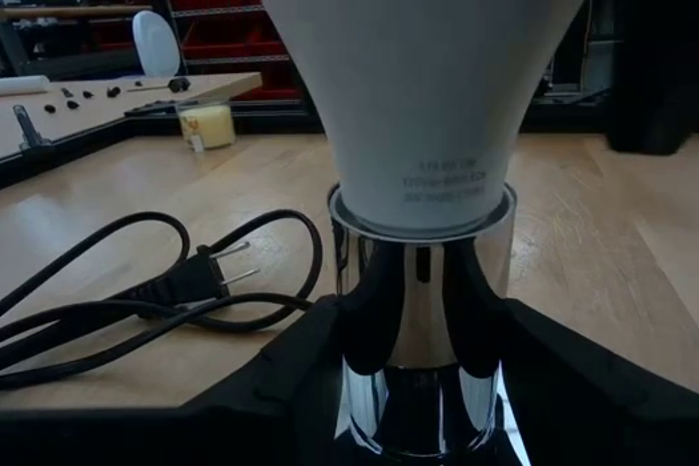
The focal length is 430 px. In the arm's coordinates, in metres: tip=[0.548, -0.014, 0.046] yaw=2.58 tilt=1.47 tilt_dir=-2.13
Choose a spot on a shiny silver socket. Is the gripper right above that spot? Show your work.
Shiny silver socket: pixel (420, 313)
Going straight down, the gripper lands at: (422, 444)
Gap right in the picture ≈ -0.002 m
Gap up in the picture ≈ -0.019 m (measured parallel to the ground, though from here the point appears above the landing spot)
Picture right, in the arm's axes = (cos(yaw), sin(yaw)) = (cos(2.58), sin(2.58)) = (-0.846, 0.533)
Picture up, in the arm's axes = (-sin(yaw), cos(yaw)) = (-0.533, -0.846)
Move = gap right · picture right + gap up · picture up = -0.002 · (-0.846, 0.533) + (-0.019) · (-0.533, -0.846) = (0.012, 0.015) m
New position = tip + move = (0.548, -0.014) + (0.012, 0.015) = (0.560, 0.001) m
Length of the move = √(0.012² + 0.015²) = 0.019 m
Lined up (within 0.02 m)? 0.019 < 0.02, so yes
